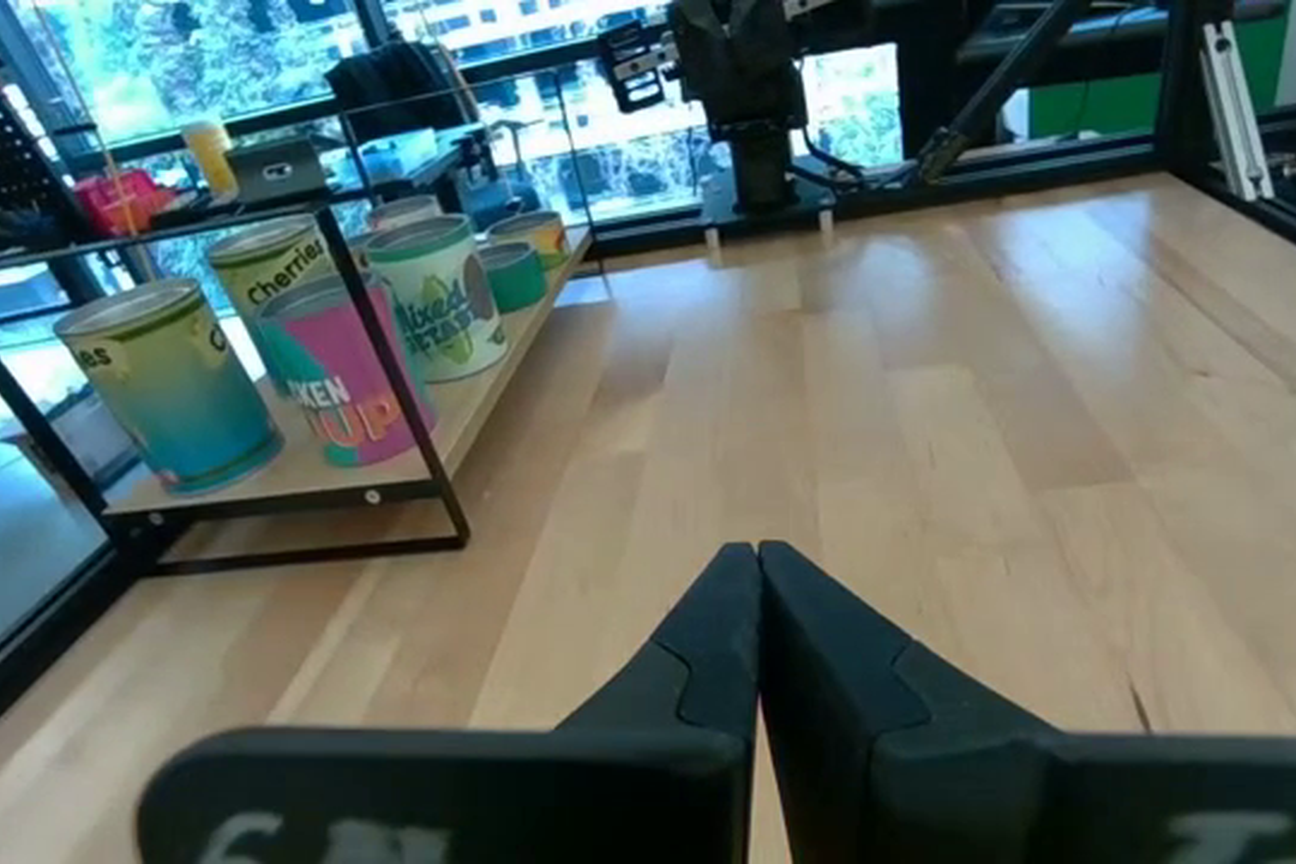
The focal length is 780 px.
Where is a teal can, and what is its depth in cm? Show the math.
Location: (145, 337)
Endpoints: (120, 296), (224, 483)
Apparent size = √((224 - 120)² + (483 - 296)²) = 214 px
Actual size ≈ 10.6 cm
Depth = focal length · actual size / apparent size = 780 · 10.6 / 214 = 38.6 cm
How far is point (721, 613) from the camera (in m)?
0.080
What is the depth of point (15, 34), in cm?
238.4
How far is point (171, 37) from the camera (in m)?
2.908
